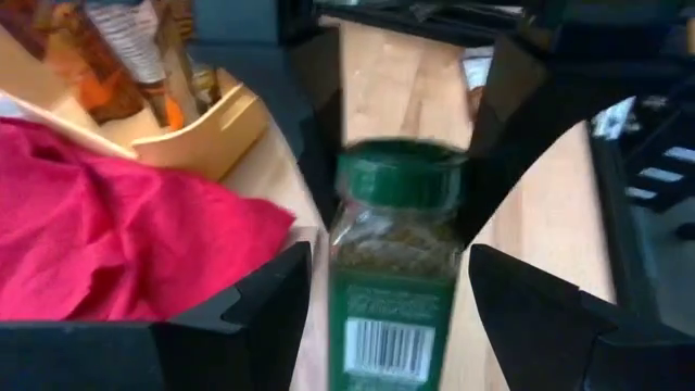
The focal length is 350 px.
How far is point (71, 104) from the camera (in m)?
0.32
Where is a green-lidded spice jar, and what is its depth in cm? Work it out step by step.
Position in the image: (396, 248)
Edges: (331, 263), (458, 268)
Size in the image = √((458 − 331)² + (268 − 263)²) = 127 px
Physical size ≈ 4.0 cm
Depth = focal length × physical size ÷ size in the image = 350 × 4.0 ÷ 127 = 11.0 cm
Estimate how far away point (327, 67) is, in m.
0.12
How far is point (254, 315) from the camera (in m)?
0.06
